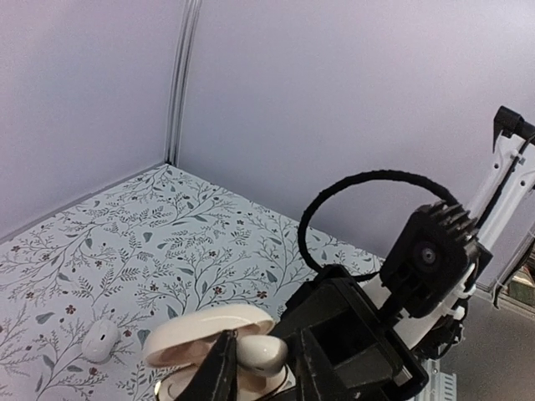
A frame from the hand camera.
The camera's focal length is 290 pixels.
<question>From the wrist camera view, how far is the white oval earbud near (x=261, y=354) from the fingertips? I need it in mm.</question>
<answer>10 millimetres</answer>
